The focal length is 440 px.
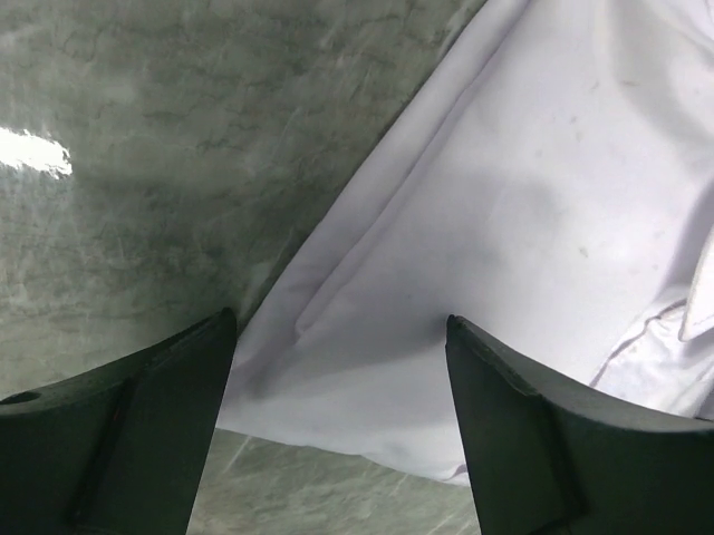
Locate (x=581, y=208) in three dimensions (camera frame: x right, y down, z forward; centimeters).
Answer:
(8.1, -2.2, 15.6)

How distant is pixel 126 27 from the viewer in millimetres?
101

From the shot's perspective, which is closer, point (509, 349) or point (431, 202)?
point (509, 349)

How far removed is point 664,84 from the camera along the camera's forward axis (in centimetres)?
14.1

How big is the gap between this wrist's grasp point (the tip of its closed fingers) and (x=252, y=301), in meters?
0.031

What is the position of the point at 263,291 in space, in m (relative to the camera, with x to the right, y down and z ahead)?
(-0.032, 0.007, 0.151)

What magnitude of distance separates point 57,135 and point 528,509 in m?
0.134

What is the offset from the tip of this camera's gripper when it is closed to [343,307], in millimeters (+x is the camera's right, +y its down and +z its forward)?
(2, -5, -1)

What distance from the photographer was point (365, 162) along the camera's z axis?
13.8 cm

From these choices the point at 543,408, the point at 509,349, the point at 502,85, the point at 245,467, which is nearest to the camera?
the point at 543,408

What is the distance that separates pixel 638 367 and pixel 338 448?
0.145 metres

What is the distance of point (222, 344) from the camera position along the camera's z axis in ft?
0.454

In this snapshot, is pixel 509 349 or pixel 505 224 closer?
pixel 509 349

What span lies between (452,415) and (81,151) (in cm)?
15.1

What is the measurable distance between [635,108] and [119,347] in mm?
189

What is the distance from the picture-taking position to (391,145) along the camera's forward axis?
137mm

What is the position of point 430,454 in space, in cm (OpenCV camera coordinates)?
(3.0, 7.5, 17.7)

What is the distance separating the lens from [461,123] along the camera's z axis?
0.439 ft

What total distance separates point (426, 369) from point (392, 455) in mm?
42

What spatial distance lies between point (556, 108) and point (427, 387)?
0.105 meters

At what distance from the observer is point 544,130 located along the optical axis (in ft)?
0.459

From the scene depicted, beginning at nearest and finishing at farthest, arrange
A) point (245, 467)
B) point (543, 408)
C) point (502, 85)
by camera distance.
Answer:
point (543, 408) < point (502, 85) < point (245, 467)

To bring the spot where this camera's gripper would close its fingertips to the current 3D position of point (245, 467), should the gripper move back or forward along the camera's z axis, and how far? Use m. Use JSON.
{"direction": "forward", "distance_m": 0.047}

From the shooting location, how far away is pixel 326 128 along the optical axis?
12.8 cm

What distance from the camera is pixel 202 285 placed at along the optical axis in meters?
0.142

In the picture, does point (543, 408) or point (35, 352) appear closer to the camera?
point (543, 408)

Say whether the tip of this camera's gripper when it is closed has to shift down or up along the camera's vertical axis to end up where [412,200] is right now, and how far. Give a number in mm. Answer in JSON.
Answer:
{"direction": "up", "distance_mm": 40}
